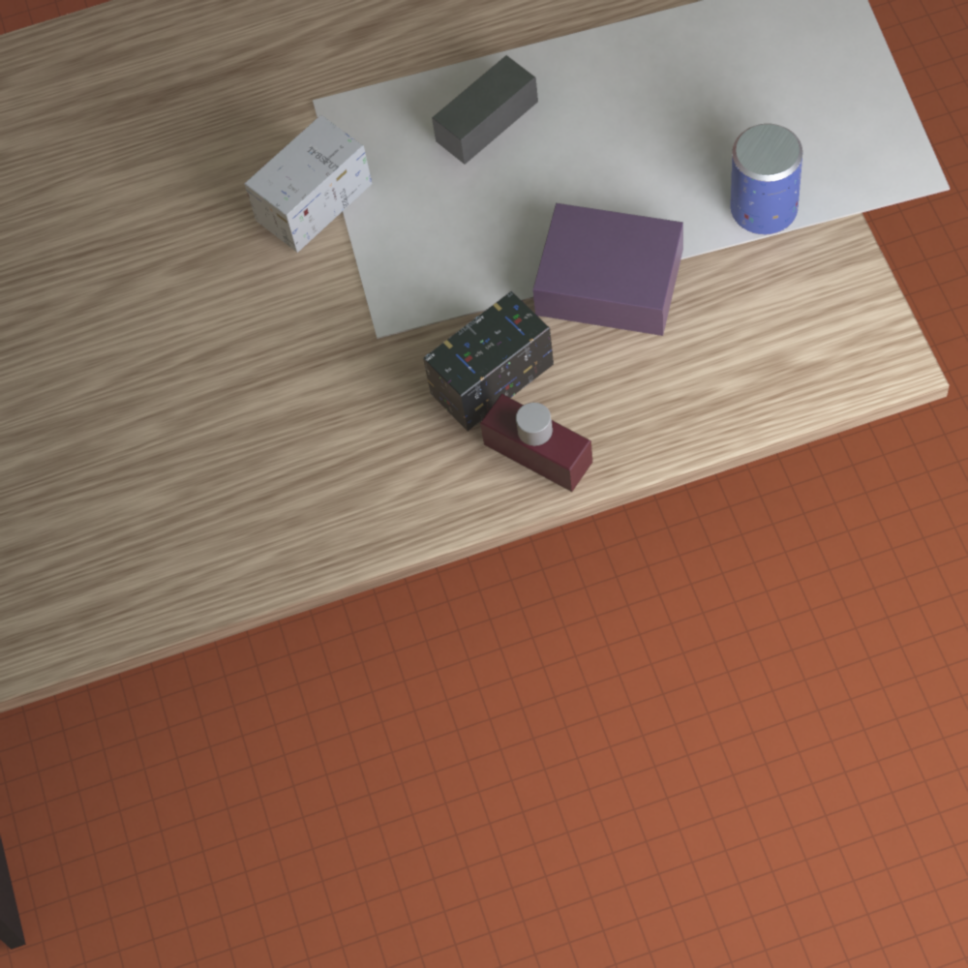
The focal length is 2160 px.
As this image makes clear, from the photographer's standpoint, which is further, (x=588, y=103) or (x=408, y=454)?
(x=588, y=103)

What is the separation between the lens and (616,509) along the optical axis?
2.986 meters

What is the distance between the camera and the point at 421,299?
7.731 feet

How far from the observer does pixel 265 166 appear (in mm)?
2364

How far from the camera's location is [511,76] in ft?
7.959

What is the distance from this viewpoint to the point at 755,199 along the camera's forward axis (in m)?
2.298

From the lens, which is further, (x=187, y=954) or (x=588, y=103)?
(x=187, y=954)

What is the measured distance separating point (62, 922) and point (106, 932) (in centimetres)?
6.1

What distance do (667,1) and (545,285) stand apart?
44.7cm

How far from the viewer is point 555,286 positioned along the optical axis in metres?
2.286

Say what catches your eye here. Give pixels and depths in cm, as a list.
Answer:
- box [609, 269]: 229.0 cm
- can [766, 178]: 226.2 cm

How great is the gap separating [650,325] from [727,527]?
719 millimetres

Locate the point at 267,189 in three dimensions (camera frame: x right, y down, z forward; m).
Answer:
(-0.236, -0.321, 2.350)

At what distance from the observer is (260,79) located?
2.515 meters

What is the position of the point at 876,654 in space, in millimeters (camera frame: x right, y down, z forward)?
(520, 226, 2858)

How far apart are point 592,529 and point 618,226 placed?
74.3 centimetres

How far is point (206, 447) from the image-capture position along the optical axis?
2297mm
